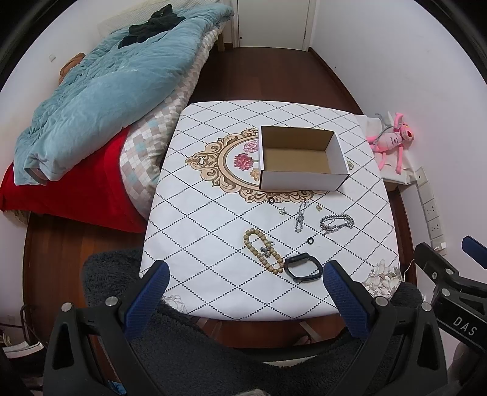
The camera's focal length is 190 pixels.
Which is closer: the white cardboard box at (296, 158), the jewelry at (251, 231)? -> the jewelry
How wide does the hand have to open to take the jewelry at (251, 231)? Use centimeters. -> approximately 3.9 centimeters
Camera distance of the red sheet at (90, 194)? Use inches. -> approximately 16.6 inches
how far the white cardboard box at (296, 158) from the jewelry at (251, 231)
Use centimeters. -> approximately 20.2 centimeters
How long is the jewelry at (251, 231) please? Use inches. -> approximately 3.9 inches
